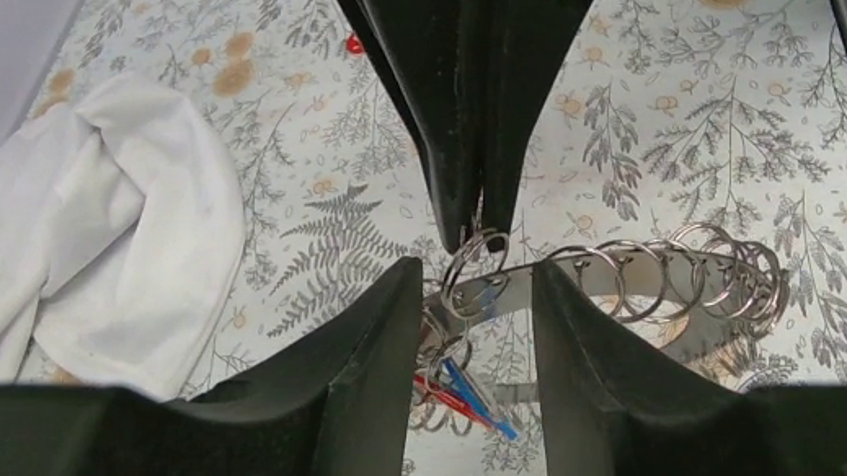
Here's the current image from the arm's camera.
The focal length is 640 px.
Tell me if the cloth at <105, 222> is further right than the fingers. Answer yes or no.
No
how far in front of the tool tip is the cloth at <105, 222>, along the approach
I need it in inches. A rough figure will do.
Roughly 8 inches.
